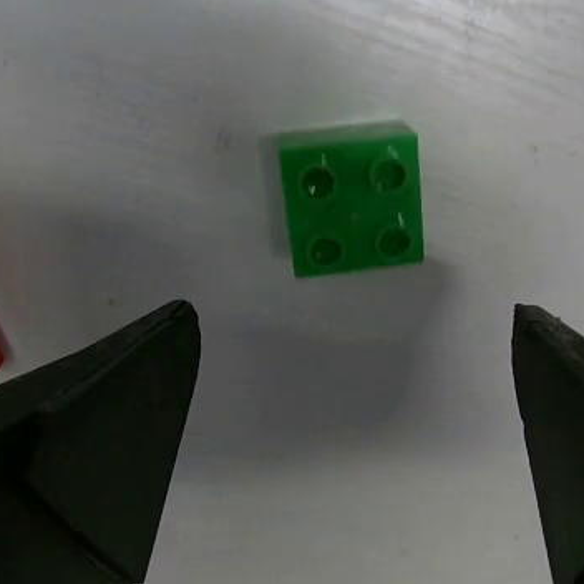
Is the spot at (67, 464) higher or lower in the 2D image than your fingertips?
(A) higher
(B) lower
(B) lower
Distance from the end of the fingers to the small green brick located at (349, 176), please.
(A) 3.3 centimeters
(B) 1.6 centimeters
(A) 3.3 centimeters
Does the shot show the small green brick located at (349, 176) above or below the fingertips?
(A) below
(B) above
(B) above
